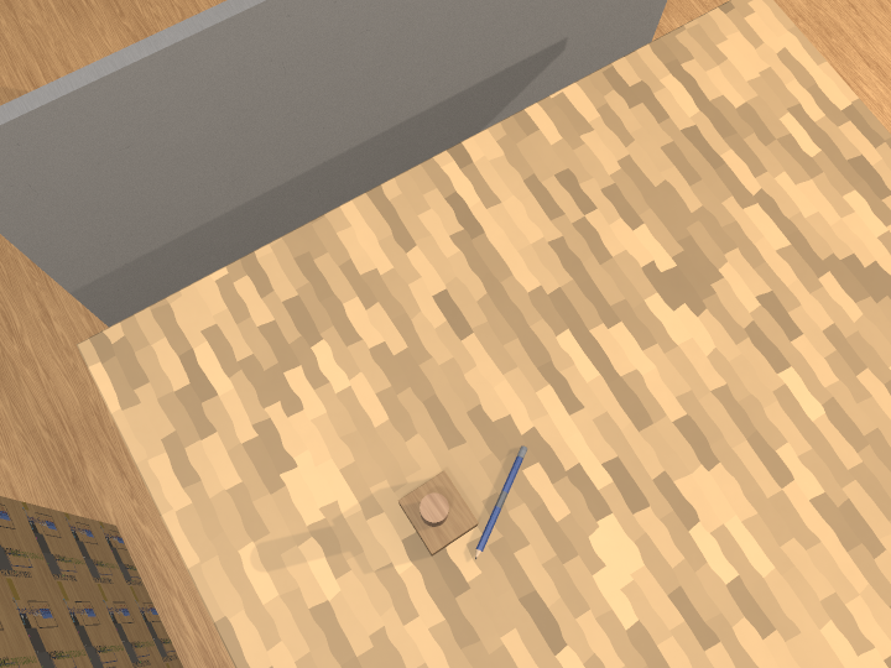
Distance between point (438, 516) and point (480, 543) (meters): 0.086 meters
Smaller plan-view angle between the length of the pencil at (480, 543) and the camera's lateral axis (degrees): 65 deg
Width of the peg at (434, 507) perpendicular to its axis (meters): 0.028 meters
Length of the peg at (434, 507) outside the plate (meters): 0.045 meters
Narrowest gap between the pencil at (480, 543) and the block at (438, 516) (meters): 0.008 meters
